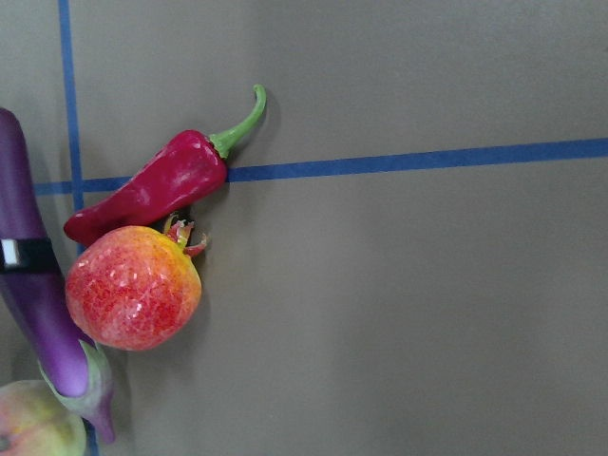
<question>Between the surface at column 491, row 54 and the surface at column 35, row 300, what's the distance?</question>
<answer>It's about 321 millimetres.</answer>
<question>At what distance from the camera does the surface at column 432, row 57 appear?</question>
<answer>I'd estimate 261 millimetres.</answer>
<question>Taking depth into account, what's the distance between the surface at column 432, row 57 and the surface at column 271, row 91?</question>
<answer>Straight line: 104 millimetres.</answer>
